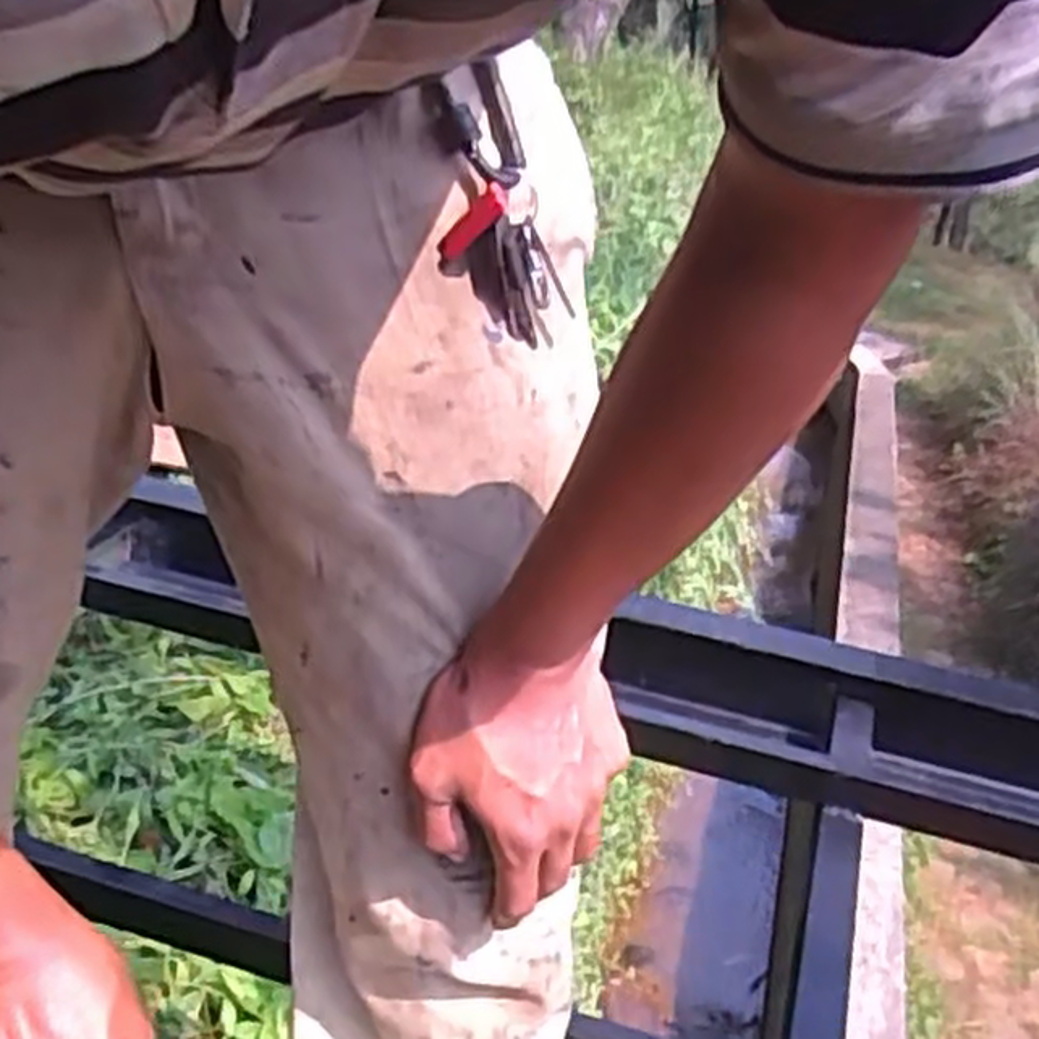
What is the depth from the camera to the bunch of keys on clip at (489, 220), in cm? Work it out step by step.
Edge pixels: (447, 76), (529, 346)
Actual span parallel to the image plane ≈ 12.9 cm
Span in pixels = √((529 - 447)² + (346 - 76)²) = 282 px
Focal length ≈ 1130 px
Distance from the camera = focal length · actual span / span in pixels = 1130 · 12.9 / 282 = 51.7 cm
